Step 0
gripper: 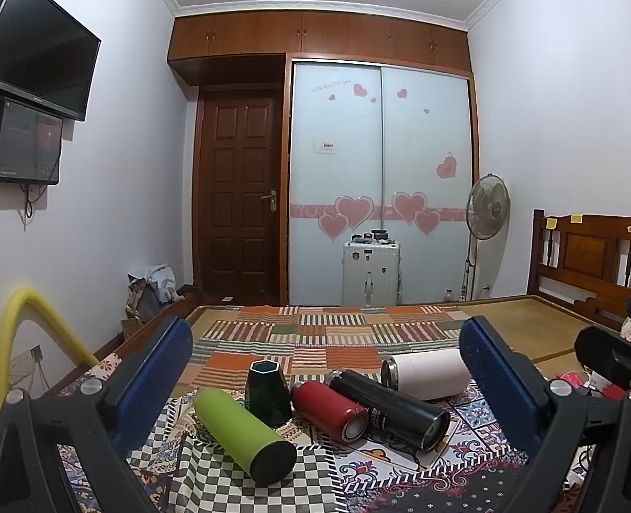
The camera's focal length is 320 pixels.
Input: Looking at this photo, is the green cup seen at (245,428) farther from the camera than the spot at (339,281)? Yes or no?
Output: No
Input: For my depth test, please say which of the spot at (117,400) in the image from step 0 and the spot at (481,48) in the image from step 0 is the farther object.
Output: The spot at (481,48) in the image from step 0 is further away.
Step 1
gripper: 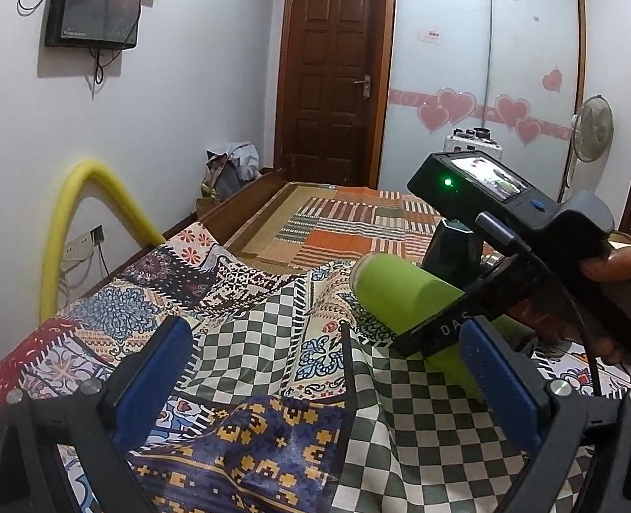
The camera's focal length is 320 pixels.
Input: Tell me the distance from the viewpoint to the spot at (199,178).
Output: It's about 181 centimetres away.
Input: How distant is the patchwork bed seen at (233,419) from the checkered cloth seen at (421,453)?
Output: Looks like 12 centimetres.
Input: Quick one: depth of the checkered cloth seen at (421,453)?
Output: 17 centimetres.
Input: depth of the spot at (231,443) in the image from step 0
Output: Somewhere near 33 centimetres.
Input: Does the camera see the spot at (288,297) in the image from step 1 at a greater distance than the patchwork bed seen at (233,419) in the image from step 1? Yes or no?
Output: Yes
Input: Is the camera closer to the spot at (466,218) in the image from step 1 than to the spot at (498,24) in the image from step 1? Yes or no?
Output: Yes
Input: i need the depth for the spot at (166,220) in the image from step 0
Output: Close to 254 centimetres.
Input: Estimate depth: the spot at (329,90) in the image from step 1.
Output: 252 centimetres.
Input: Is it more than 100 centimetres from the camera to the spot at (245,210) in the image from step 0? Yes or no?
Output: Yes
